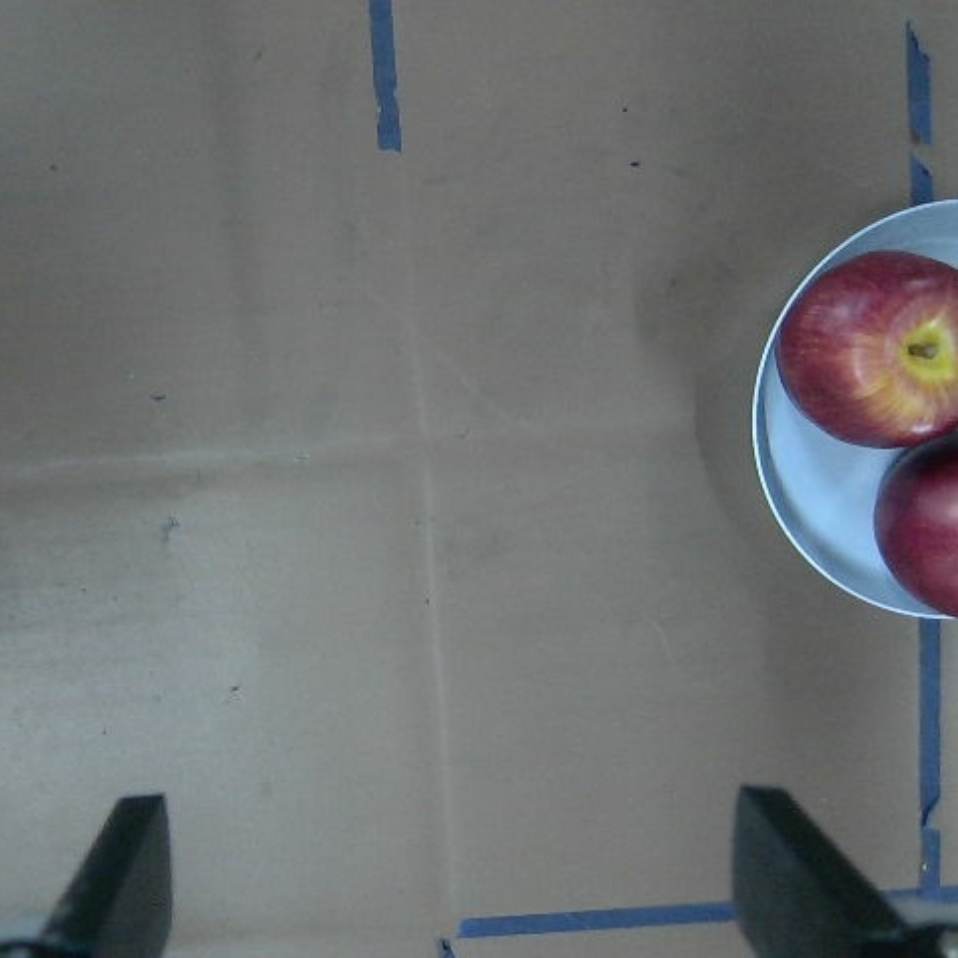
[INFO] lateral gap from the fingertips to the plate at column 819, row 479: 18cm to the right
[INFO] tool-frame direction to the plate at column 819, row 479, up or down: up
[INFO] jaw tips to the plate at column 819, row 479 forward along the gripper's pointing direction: 26cm
